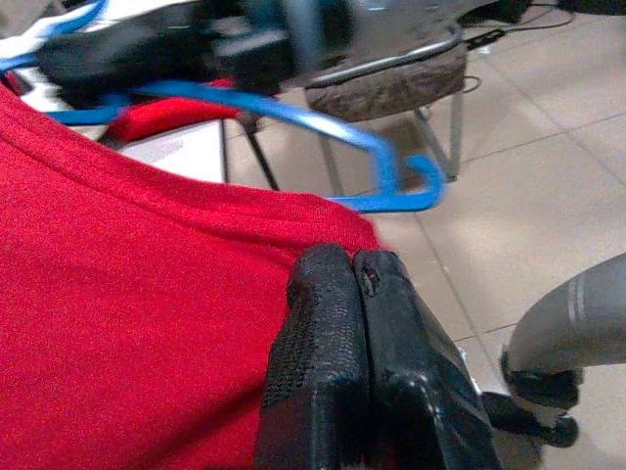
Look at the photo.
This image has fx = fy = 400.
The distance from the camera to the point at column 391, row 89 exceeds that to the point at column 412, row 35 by 0.710 meters.
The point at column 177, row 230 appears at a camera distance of 0.119 meters.
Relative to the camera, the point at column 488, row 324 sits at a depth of 0.881 meters.
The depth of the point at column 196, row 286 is 0.111 meters.
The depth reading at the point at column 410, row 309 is 0.068 meters.
